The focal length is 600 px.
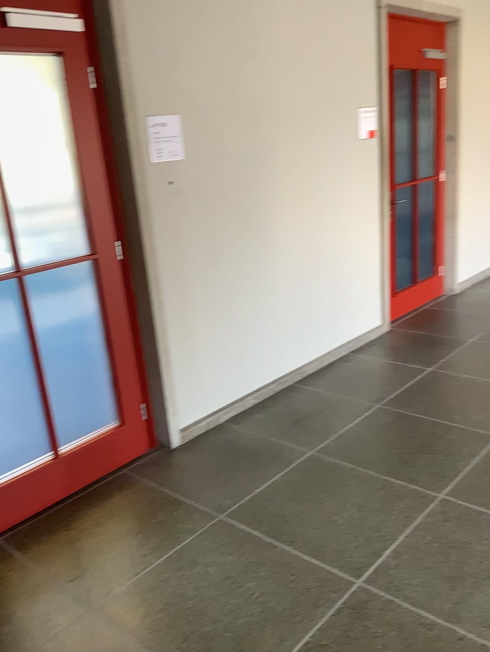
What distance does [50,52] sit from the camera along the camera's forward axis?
2514mm

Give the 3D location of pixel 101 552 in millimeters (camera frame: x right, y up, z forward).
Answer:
(-580, -918, 2438)

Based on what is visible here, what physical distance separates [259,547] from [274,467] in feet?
2.02

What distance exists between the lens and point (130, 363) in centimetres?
307

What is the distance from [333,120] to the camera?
4010mm

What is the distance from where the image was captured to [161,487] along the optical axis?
288cm

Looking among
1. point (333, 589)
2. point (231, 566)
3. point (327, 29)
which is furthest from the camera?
point (327, 29)

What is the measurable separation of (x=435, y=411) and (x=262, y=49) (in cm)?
228

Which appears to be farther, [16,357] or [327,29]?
[327,29]

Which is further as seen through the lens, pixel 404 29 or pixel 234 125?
pixel 404 29

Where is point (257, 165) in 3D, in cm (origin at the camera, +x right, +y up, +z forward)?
(7, 94, 352)

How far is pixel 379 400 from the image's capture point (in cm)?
366

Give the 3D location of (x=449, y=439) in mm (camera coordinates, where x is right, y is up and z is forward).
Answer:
(1051, -584, 3112)

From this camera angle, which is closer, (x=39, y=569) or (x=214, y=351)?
(x=39, y=569)

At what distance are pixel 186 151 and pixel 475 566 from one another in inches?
90.2

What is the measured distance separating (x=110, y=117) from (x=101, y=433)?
153cm

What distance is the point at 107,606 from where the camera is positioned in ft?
7.04

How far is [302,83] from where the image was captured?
3.72 meters

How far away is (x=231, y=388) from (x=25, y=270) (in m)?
1.49

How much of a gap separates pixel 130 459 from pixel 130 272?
3.19 feet

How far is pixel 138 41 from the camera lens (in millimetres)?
2811

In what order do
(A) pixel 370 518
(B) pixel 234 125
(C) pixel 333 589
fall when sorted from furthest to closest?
(B) pixel 234 125
(A) pixel 370 518
(C) pixel 333 589

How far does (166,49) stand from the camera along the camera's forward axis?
2938 millimetres
